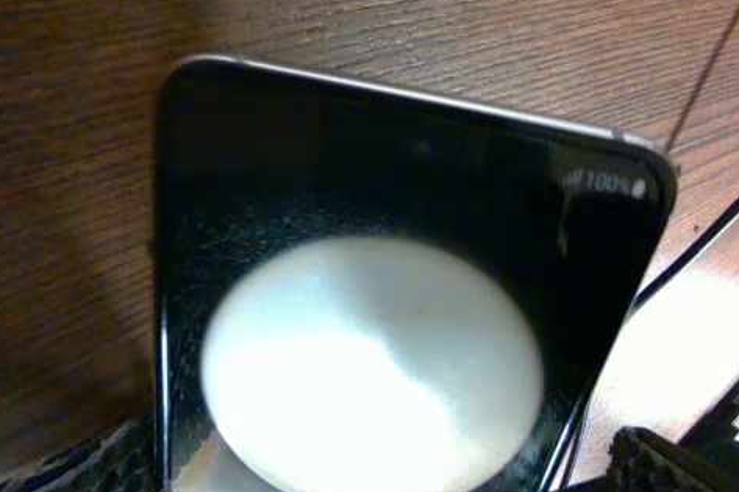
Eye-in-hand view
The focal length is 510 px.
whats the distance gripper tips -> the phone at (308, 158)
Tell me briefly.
Estimated at 56 mm.
